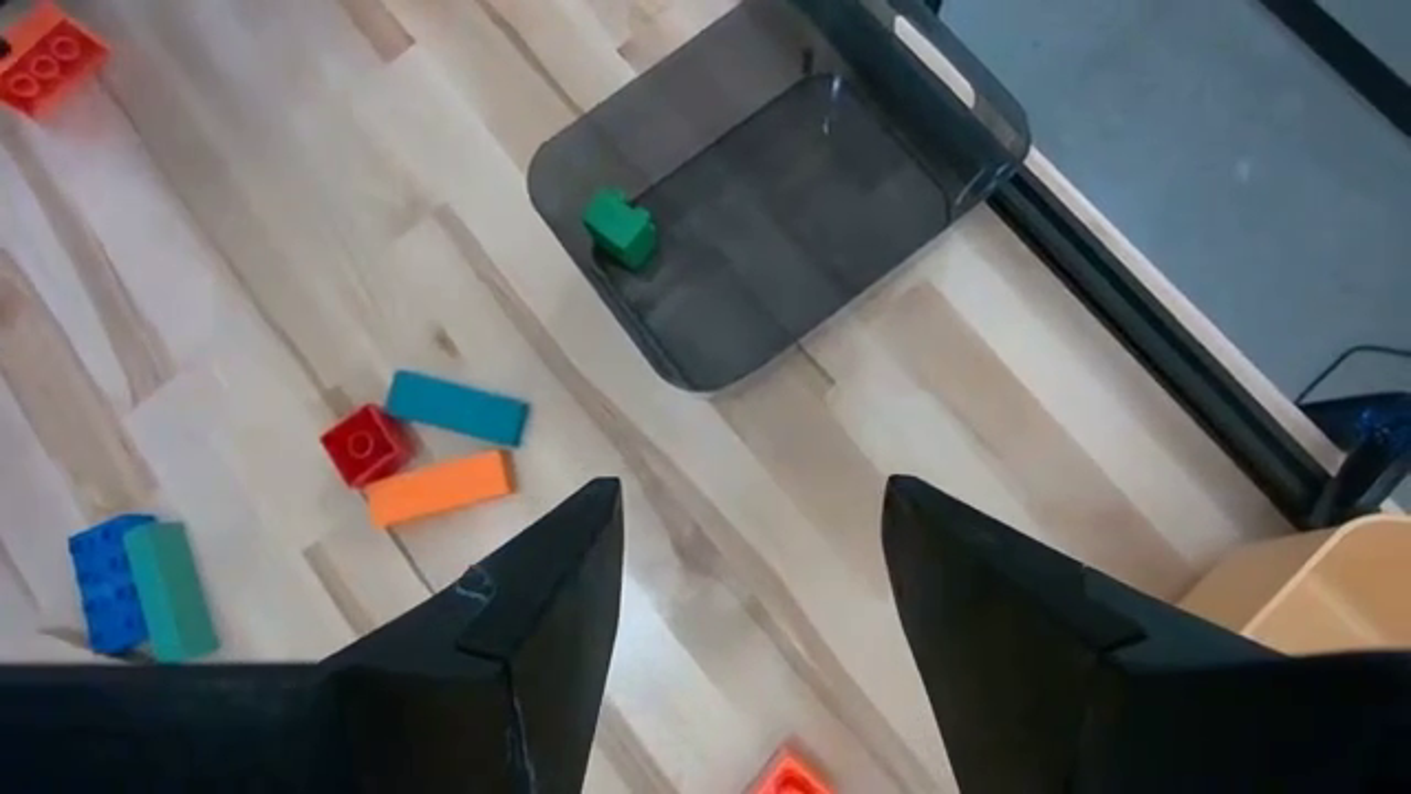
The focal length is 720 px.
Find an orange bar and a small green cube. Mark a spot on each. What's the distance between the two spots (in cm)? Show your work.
Orange bar: pixel (437, 488), depth ≈ 36.6 cm
Small green cube: pixel (620, 223), depth ≈ 35.9 cm
Gap across the image ≈ 16.4 cm
Depth gap = 36.6 − 35.9 = 0.7 cm
Straight-line distance = √(gap across the image² + depth gap²) = √(16.4² + 0.7²) = 16.4 cm
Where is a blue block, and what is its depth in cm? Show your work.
Pixel: (428, 400)
Edge pixels: (388, 390), (523, 425)
Size in the image = √((523 − 388)² + (425 − 390)²) = 139 px
Real size ≈ 7.5 cm
Distance from the camera = focal length × real size / size in the image = 720 × 7.5 / 139 = 38.8 cm
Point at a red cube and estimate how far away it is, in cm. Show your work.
Pixel: (369, 444)
Edge pixels: (335, 466), (401, 425)
Size in the image = √((401 − 335)² + (466 − 425)²) = 78 px
Real size ≈ 3.8 cm
Distance from the camera = focal length × real size / size in the image = 720 × 3.8 / 78 = 35.1 cm
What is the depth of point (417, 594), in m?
0.372
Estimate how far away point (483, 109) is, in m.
0.416
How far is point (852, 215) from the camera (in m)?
0.390
